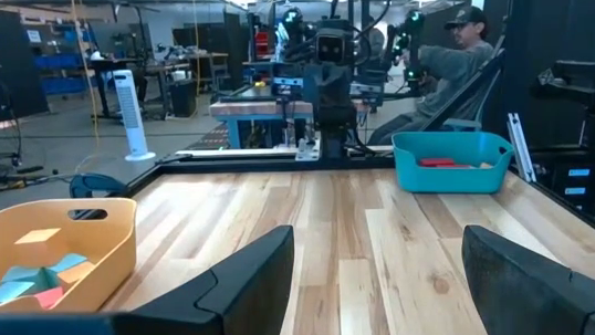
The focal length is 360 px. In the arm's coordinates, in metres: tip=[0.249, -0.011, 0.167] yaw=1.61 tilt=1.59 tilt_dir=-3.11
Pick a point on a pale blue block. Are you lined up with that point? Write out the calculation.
Pale blue block: pixel (73, 259)
Where the gripper would land, going straight down: below the image
Gap right in the image ≈ -0.310 m
Gap up in the image ≈ 0.234 m
Image right, in the arm's axes = (cos(yaw), sin(yaw)) = (cos(1.61), sin(1.61)) = (-0.039, 0.999)
Image up, in the arm's axes = (-sin(yaw), cos(yaw)) = (-0.999, -0.039)
Move = gap right × image right + gap up × image up = -0.310 × (-0.039, 0.999) + 0.234 × (-0.999, -0.039) = (-0.222, -0.319) m
Target = tip + move = (0.249, -0.011) + (-0.222, -0.319) = (0.027, -0.330) m
Length of the move = √((-0.222)² + (-0.319)²) = 0.389 m
Lined up (within 0.02 m)? 0.389 ≥ 0.02, so no
